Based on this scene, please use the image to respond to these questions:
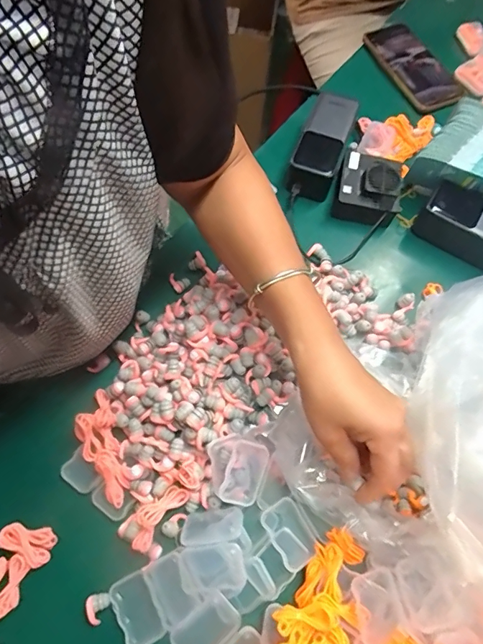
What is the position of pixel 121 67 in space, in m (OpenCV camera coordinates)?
(-0.059, -0.125, 0.214)

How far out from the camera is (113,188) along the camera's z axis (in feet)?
0.910

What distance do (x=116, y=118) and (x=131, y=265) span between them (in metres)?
0.115

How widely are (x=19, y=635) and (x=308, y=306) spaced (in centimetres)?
37.4

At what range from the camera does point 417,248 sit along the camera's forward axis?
0.527m

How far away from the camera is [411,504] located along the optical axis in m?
0.382

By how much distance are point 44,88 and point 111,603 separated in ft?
1.300

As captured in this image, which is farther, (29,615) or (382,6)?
(382,6)

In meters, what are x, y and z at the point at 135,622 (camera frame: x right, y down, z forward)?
(-0.092, 0.259, 0.378)

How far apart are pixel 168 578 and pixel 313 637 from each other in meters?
0.129

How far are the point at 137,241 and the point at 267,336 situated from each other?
16.5 centimetres

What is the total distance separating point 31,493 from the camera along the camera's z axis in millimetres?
428

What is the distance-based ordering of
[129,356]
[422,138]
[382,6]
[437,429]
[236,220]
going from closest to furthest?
1. [437,429]
2. [236,220]
3. [129,356]
4. [422,138]
5. [382,6]

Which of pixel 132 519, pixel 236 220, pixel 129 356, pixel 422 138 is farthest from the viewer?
pixel 422 138

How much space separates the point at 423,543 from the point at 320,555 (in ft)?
0.281

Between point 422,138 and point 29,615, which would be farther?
point 422,138

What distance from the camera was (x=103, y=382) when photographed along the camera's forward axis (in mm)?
454

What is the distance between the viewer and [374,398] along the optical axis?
0.312 metres

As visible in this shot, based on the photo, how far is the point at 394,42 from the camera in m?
0.643

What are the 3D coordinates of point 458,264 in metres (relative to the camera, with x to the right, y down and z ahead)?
(0.257, -0.069, 0.518)

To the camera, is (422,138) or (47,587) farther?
(422,138)

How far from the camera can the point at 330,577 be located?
0.368 metres

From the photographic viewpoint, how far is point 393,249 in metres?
0.527
